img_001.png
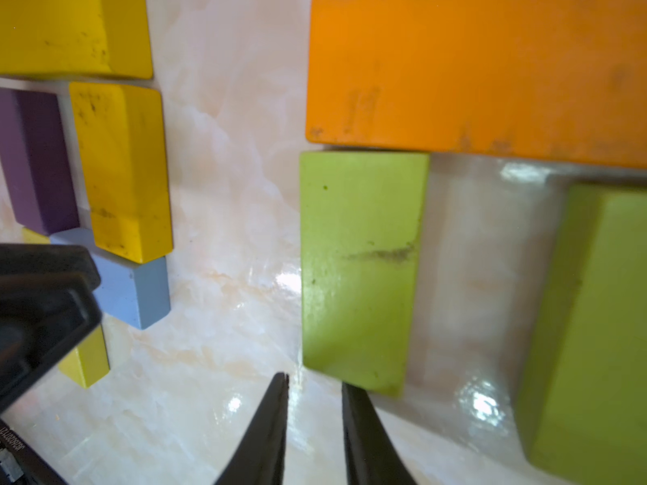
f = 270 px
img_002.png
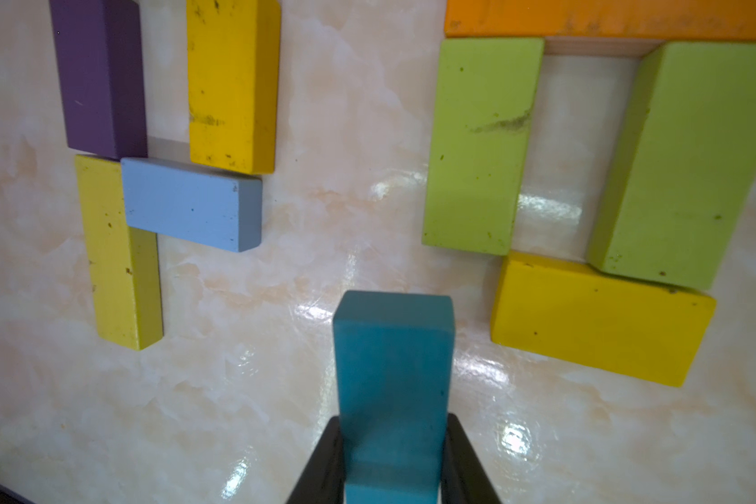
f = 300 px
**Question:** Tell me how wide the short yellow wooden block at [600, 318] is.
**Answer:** roughly 30 mm

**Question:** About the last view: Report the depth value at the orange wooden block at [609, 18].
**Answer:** Depth: 84 mm.

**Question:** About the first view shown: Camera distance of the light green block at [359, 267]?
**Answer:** 68 mm from the camera.

